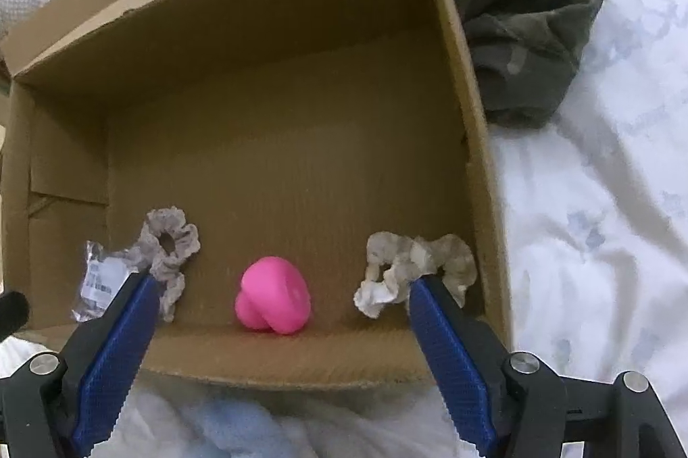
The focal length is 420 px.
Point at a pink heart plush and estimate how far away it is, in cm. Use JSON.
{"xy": [274, 297], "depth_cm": 21.0}
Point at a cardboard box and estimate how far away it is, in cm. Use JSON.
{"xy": [265, 65], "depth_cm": 28.3}
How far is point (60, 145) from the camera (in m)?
0.284
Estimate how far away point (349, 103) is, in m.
0.255
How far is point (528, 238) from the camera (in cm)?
21.0
